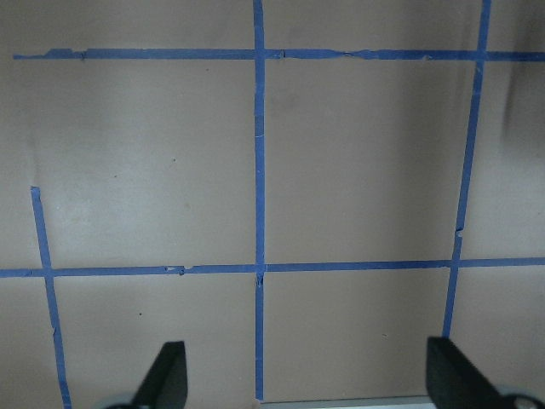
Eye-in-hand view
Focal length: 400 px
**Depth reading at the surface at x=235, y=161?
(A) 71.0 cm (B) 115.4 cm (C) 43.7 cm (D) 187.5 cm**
C

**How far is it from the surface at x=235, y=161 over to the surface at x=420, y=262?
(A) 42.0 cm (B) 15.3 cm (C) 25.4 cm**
C

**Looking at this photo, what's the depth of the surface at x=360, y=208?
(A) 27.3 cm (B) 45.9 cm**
B

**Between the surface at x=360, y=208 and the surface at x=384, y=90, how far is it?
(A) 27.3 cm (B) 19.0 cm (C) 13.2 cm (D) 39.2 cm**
C

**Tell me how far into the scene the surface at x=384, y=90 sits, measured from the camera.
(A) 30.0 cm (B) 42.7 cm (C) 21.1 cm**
B

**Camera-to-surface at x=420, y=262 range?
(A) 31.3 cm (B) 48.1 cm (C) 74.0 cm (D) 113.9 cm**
B

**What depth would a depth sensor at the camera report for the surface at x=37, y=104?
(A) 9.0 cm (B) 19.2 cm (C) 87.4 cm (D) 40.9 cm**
D

